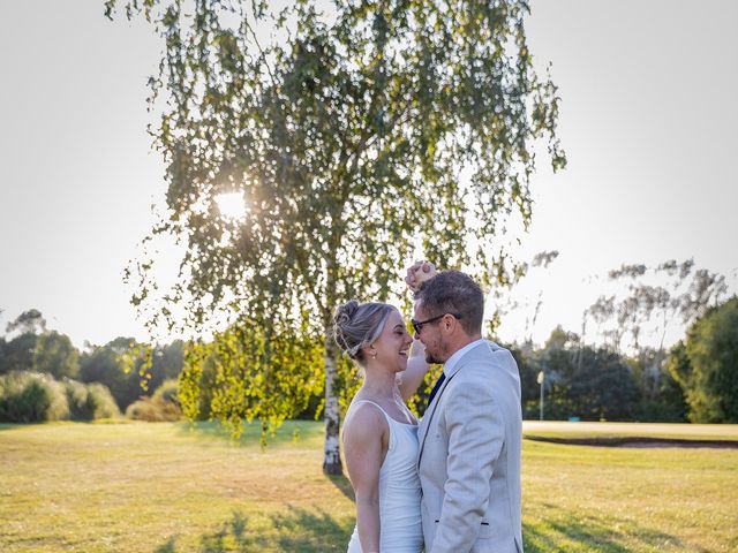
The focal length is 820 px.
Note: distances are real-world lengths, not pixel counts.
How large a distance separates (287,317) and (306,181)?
2.75m

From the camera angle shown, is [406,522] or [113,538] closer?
[406,522]

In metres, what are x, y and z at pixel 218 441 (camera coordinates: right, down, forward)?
(-4.87, 5.36, 26.56)

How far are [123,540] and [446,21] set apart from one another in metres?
8.98

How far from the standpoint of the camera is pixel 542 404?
48438mm

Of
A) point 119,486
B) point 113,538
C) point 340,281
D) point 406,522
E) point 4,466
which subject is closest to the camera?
point 406,522

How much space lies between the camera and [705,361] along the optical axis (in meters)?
48.3

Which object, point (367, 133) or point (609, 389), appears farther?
point (609, 389)

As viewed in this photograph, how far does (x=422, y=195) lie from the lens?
43.2 feet

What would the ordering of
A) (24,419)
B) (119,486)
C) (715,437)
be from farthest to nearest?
1. (24,419)
2. (715,437)
3. (119,486)

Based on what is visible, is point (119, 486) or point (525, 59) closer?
point (525, 59)

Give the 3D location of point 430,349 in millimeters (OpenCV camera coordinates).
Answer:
(261, 310, 3477)

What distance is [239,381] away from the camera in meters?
13.8

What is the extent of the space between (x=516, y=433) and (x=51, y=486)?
48.4ft

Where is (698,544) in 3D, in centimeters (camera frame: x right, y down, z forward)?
(415, 338, 1034)

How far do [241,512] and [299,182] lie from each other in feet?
17.2

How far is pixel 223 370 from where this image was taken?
1483 cm

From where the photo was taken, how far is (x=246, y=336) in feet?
40.9

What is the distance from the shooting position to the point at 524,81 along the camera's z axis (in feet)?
42.7

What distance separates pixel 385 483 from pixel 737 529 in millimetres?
9598

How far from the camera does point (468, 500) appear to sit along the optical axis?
9.98 feet

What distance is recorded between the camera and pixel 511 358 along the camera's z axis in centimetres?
340

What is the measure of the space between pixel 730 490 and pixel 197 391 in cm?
1021
